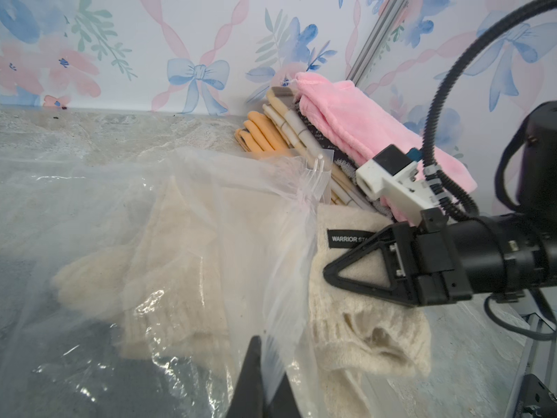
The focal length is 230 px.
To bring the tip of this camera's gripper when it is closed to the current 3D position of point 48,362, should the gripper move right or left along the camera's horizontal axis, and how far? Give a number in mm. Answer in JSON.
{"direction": "left", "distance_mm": 195}

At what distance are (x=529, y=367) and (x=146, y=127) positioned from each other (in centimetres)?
81.0

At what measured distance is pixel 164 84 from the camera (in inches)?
19.12

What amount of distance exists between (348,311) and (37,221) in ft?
1.157

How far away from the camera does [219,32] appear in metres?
0.484

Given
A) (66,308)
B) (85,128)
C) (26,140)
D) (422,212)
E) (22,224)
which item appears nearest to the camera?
(422,212)

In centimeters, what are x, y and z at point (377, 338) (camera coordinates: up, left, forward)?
(-10.3, -8.3, 20.2)

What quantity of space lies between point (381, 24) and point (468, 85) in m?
0.289

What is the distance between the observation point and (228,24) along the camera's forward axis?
0.483 meters

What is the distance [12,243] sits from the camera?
0.232 m

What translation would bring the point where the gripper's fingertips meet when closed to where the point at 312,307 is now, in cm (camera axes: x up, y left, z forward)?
(-2.9, -3.5, 11.3)

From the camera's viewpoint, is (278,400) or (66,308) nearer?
(278,400)

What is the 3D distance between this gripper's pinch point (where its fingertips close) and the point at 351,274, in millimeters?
139

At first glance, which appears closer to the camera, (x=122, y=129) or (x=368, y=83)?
(x=122, y=129)

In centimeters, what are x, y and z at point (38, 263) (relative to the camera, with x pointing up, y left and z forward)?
(-5.4, 25.5, 23.1)

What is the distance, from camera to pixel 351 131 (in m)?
0.417

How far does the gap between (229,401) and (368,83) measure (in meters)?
0.851

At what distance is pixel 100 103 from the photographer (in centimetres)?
43.7

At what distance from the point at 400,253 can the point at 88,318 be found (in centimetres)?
29.9

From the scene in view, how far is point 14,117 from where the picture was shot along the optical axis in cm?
33.3

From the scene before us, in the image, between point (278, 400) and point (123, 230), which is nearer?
point (278, 400)

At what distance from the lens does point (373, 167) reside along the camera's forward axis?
0.256 m

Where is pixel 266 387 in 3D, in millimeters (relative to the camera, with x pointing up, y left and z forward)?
(-48, 4, 67)

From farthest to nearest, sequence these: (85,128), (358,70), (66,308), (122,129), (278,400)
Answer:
(358,70), (122,129), (85,128), (66,308), (278,400)

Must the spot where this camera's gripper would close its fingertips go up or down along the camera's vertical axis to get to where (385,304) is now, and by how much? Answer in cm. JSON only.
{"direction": "down", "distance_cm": 2.4}

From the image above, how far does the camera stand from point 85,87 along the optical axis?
0.408 m
